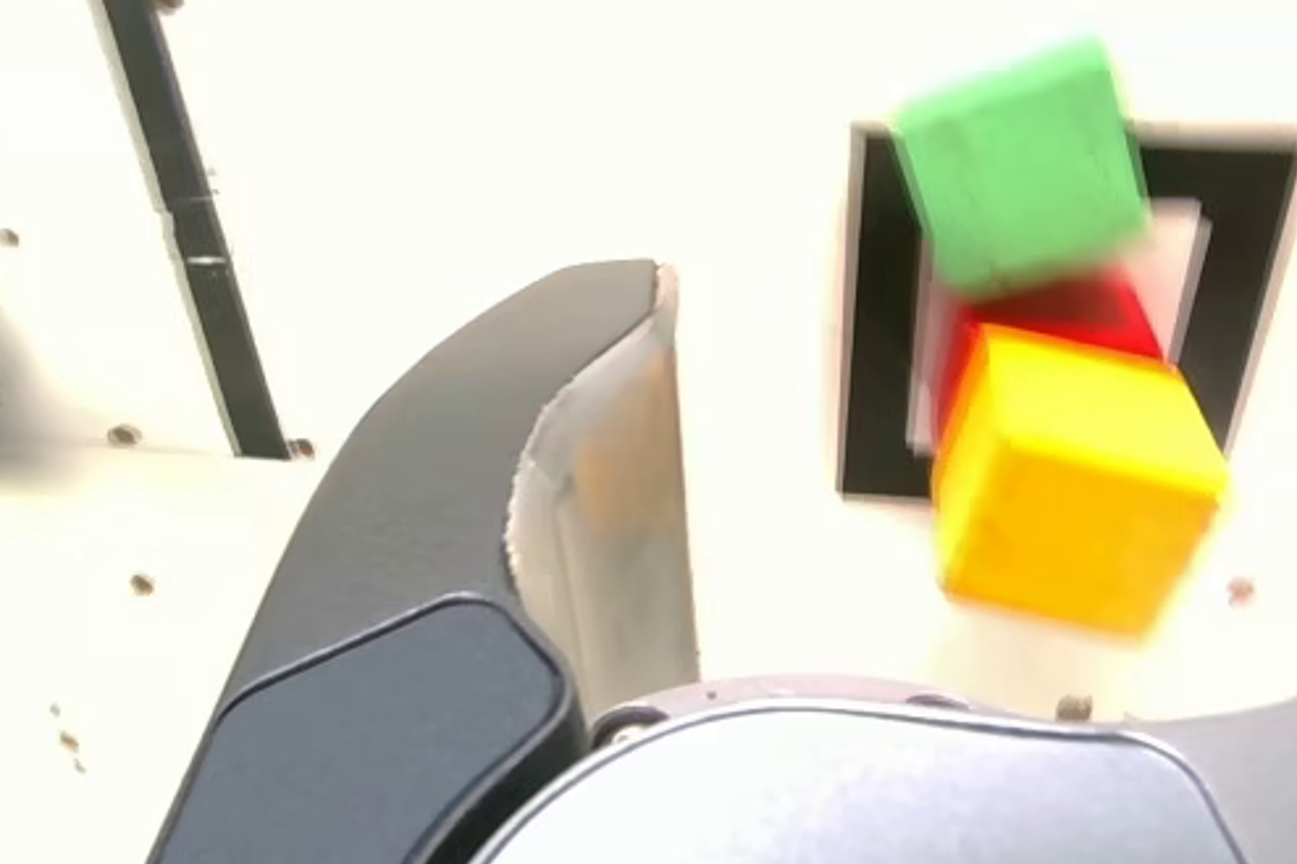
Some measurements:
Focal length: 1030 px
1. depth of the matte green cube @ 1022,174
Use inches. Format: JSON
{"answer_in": 8}
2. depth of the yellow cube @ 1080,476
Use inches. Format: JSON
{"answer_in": 7}
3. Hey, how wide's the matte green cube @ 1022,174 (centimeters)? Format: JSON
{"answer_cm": 4}
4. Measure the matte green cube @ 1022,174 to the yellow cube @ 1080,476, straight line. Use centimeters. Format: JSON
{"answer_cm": 6}
